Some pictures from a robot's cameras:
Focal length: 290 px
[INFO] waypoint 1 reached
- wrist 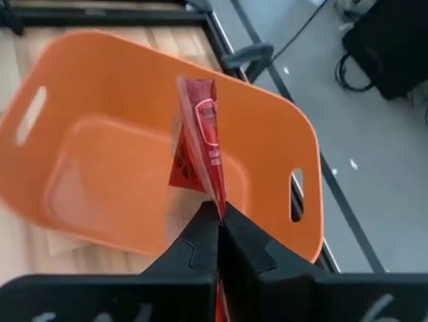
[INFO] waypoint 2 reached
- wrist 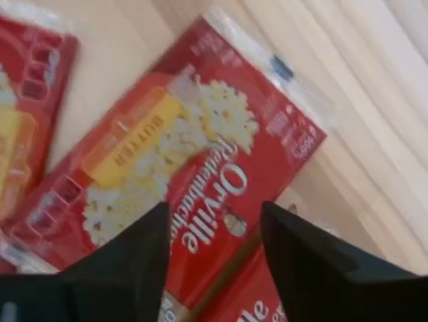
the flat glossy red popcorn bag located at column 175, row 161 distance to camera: 159 millimeters
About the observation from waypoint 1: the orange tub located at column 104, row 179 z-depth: 324 millimeters
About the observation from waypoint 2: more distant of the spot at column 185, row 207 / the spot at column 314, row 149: The spot at column 314, row 149
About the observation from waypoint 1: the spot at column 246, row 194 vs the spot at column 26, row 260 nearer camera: The spot at column 26, row 260
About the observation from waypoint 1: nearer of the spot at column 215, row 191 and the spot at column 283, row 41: The spot at column 215, row 191
